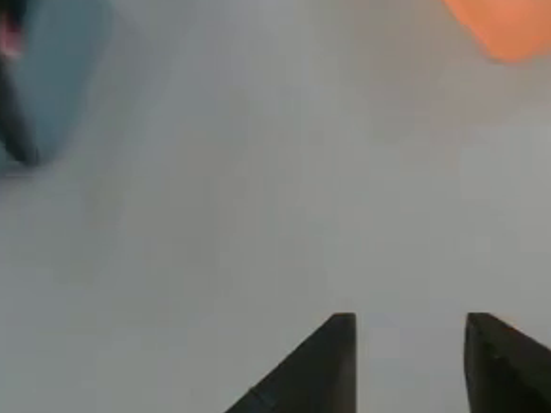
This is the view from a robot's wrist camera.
The surface at [237, 48] is how far from the camera? Reply in plain English.
I'd say 46.3 centimetres.
What's the depth of the surface at [320, 148] in this frame? Reply in plain English.
Close to 40.3 centimetres.
Please tell me the depth of the surface at [88, 71] as seen from the camera. Reply in plain English.
47.5 centimetres.
How far from the camera would you say the surface at [36, 395] is? Reply in plain English.
It's roughly 35.4 centimetres from the lens.
Which one is more distant from the lens: the surface at [27, 241] or the surface at [406, 247]? Reply in plain English.
Looks like the surface at [27, 241].
